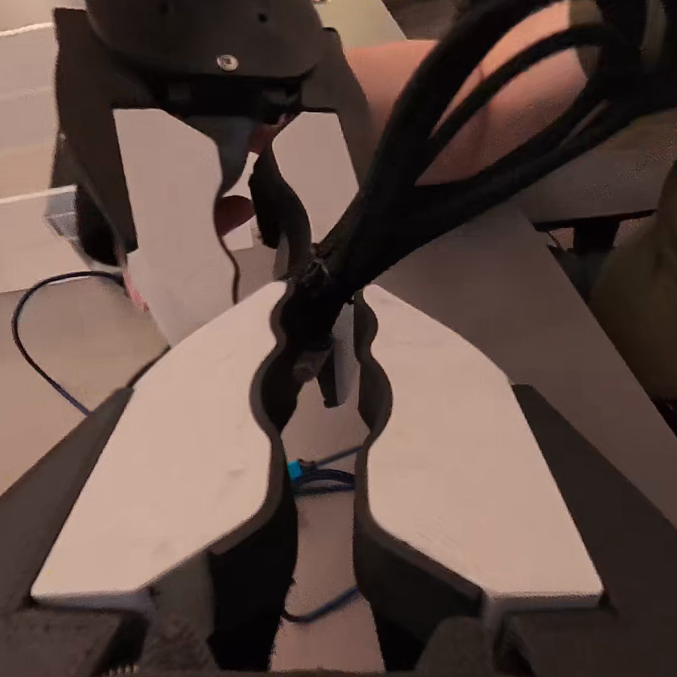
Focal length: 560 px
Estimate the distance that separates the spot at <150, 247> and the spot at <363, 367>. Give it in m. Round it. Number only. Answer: 0.08
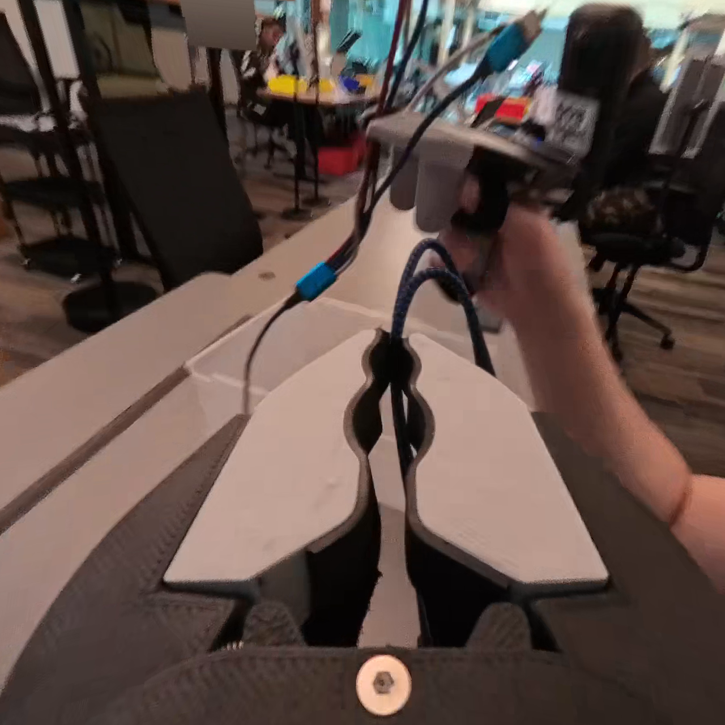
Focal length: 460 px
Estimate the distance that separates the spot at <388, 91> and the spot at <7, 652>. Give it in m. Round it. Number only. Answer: 0.46
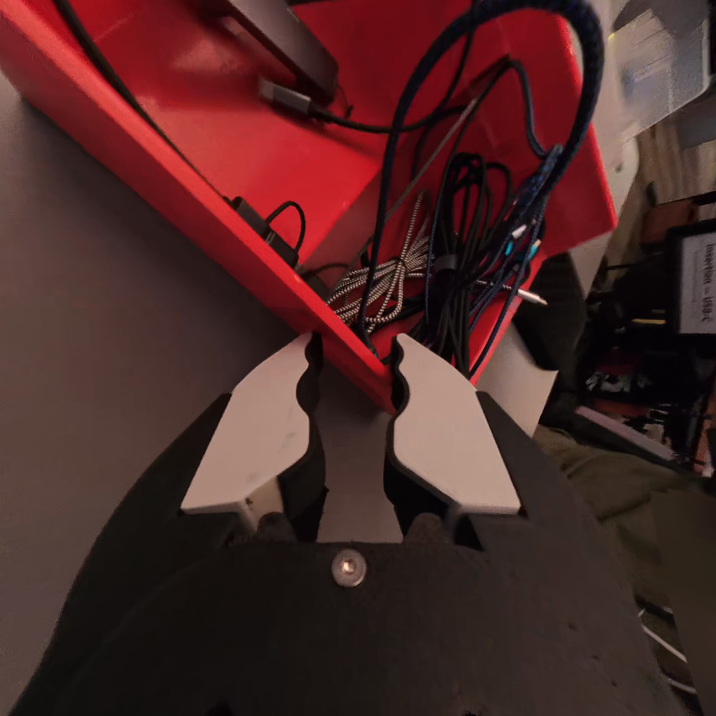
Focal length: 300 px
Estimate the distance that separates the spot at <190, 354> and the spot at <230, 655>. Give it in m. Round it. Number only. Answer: 0.16
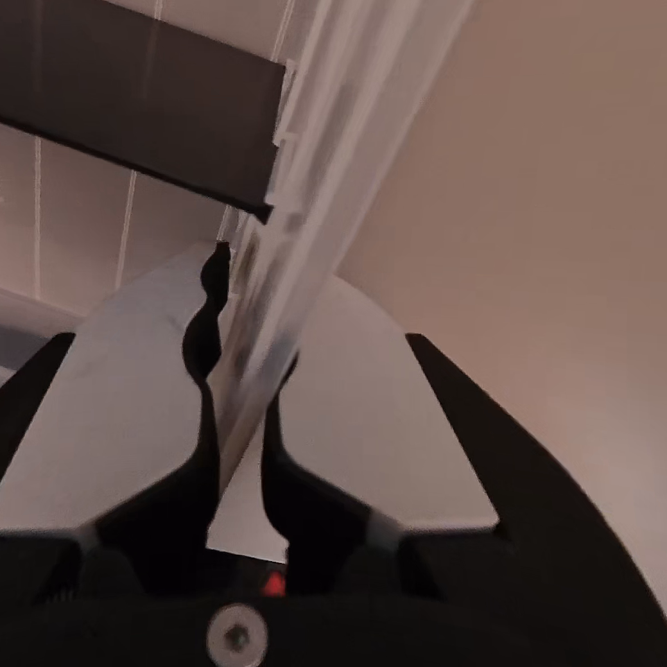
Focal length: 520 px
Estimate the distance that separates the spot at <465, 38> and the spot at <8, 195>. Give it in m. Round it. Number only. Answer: 0.16
